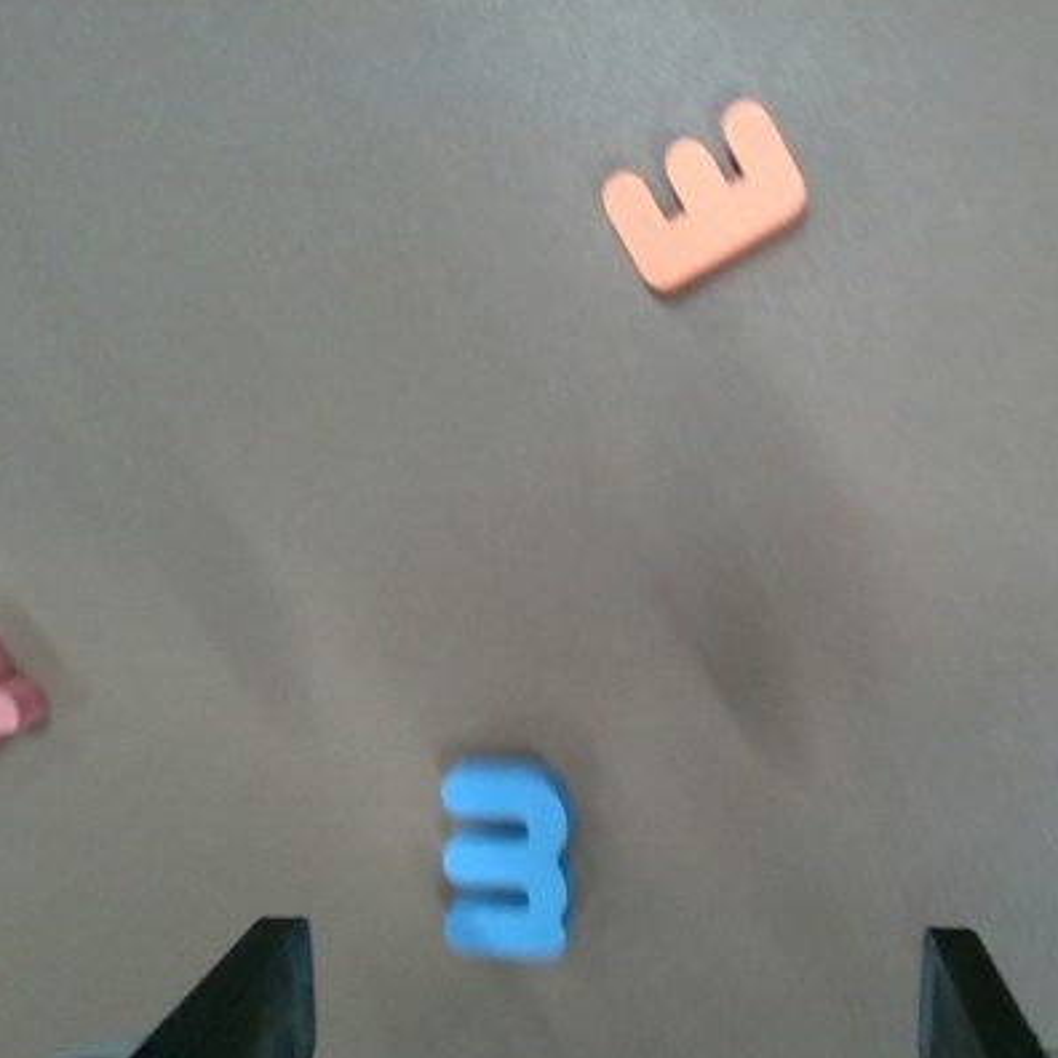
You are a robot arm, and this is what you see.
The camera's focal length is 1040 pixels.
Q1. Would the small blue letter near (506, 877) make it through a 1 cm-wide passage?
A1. No.

